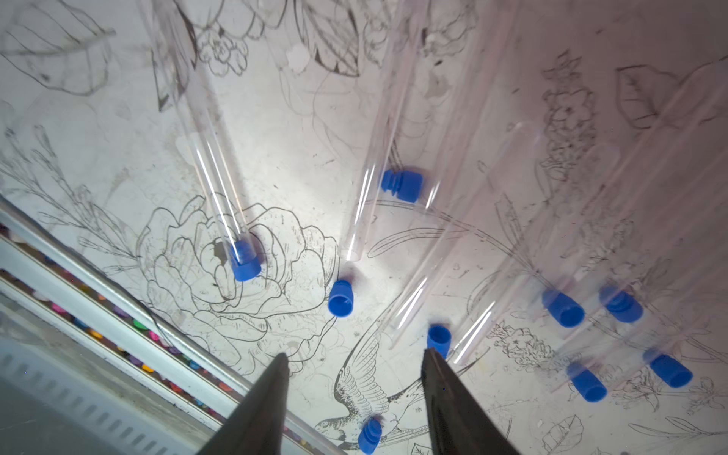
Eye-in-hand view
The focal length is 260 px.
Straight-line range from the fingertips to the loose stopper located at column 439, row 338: ten centimetres.
